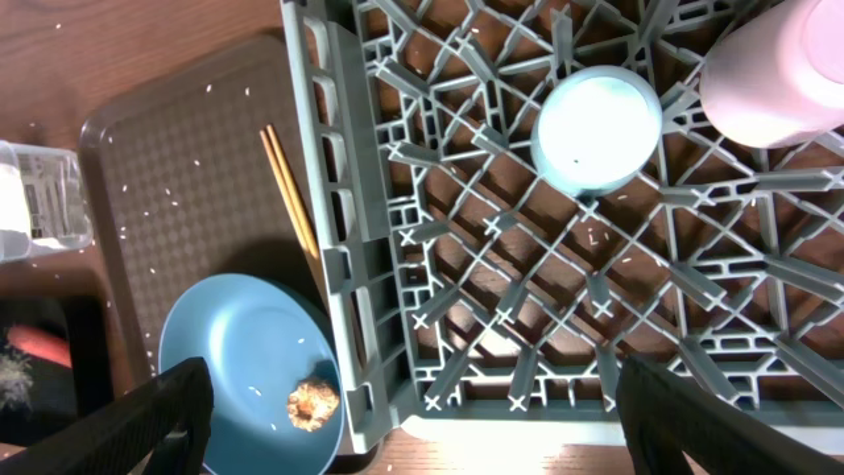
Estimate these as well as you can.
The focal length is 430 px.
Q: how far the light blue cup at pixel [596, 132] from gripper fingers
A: 166 mm
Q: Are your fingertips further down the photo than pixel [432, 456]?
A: no
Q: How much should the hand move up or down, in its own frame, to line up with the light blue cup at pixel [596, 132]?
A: 30 mm up
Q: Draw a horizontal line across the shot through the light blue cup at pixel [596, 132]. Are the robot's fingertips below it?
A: yes
